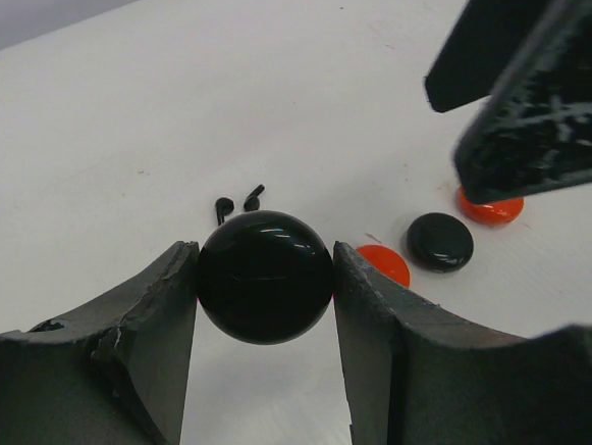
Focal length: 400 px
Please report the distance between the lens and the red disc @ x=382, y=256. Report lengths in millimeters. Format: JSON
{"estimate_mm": 293}
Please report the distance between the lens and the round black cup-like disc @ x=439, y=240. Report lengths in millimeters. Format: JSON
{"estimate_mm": 300}
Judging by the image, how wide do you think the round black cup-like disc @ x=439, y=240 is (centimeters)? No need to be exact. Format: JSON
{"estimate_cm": 5}
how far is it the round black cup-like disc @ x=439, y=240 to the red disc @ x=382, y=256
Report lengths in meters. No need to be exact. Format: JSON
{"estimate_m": 0.05}
